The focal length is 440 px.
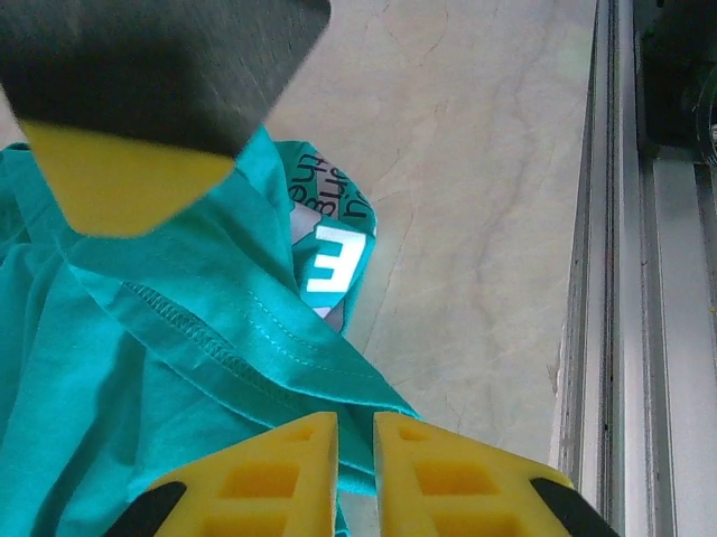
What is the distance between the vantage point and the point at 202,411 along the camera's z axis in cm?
14.3

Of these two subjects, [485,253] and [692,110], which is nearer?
[485,253]

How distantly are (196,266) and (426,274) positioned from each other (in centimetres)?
14.1

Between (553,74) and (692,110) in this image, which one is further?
(553,74)

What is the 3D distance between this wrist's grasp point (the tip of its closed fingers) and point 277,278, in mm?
77

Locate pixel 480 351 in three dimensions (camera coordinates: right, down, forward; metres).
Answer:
(0.063, 0.040, 0.217)

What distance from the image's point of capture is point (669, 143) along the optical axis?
0.26 meters

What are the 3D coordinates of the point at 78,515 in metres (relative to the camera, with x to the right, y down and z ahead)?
(-0.098, 0.088, 0.156)

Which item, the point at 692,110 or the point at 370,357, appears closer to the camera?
the point at 370,357

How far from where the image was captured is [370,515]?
0.19m

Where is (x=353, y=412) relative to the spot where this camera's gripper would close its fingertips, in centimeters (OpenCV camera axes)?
(0.0, 0.8, 4.1)

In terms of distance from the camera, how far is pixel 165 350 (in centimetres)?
14.2

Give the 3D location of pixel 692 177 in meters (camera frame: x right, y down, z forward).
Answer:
(0.200, -0.054, 0.255)

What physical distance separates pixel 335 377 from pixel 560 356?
13.2cm

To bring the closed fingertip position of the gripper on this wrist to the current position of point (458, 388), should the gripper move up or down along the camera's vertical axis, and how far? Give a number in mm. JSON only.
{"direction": "down", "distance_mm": 21}

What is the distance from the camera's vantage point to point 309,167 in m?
0.24

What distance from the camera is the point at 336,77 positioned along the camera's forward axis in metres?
0.34

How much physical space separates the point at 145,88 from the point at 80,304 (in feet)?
0.41

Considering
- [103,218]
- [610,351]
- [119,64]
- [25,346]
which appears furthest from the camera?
[610,351]

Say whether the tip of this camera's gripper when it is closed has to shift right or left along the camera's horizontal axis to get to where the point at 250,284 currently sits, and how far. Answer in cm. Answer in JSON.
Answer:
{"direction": "left", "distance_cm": 3.2}

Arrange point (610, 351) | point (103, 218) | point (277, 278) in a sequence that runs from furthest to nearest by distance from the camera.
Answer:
point (610, 351) → point (277, 278) → point (103, 218)

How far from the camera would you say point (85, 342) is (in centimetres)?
16.4

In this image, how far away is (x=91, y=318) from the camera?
6.44 inches

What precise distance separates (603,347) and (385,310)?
0.11 metres

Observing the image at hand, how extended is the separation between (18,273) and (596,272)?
0.935ft

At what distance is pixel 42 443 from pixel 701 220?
0.33 m

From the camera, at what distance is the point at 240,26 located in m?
0.07
